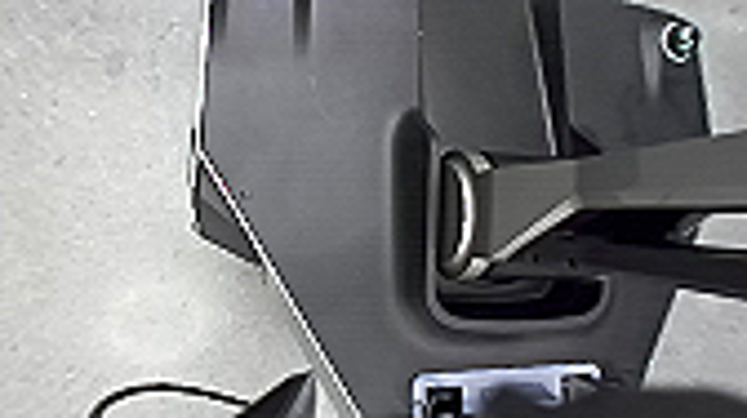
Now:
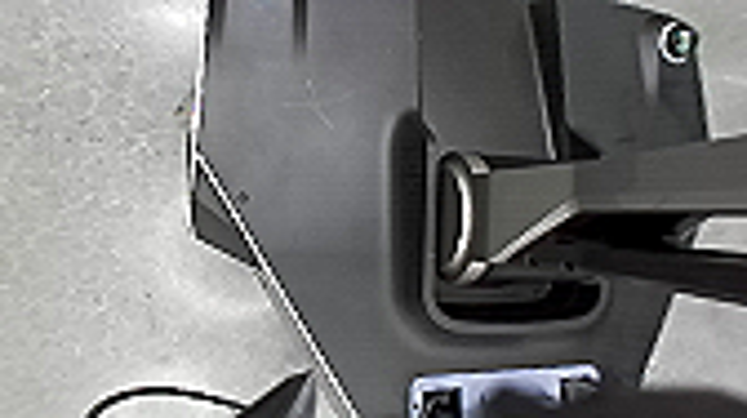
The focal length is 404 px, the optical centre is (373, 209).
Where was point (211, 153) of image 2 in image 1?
[214, 152]
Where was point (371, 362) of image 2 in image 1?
[373, 359]
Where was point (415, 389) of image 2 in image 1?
[418, 386]
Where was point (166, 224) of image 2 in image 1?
[168, 222]
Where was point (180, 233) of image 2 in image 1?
[181, 231]
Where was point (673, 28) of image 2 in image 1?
[674, 29]
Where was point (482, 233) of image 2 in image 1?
[485, 229]
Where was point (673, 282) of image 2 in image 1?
[675, 277]
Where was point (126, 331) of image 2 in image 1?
[128, 328]
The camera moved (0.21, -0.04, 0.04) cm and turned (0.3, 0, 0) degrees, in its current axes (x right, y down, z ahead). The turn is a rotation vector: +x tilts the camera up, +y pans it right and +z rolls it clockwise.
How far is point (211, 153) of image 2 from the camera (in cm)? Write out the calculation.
Match in image 1: (214, 152)
Lens distortion: small
Corrected for the turn = (214, 152) rotated by (-0.3, 0, 0) degrees = (214, 154)
Parallax in x = 214 - 211 = 3 px, too small to triangulate
Estimated depth ~ 39.0 cm
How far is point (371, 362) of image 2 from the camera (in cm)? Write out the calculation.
Match in image 1: (373, 359)
Lens distortion: small
Corrected for the turn = (373, 359) rotated by (-0.3, 0, 0) degrees = (373, 361)
Parallax in x = 373 - 371 = 2 px, too small to triangulate
Estimated depth ~ 39.4 cm
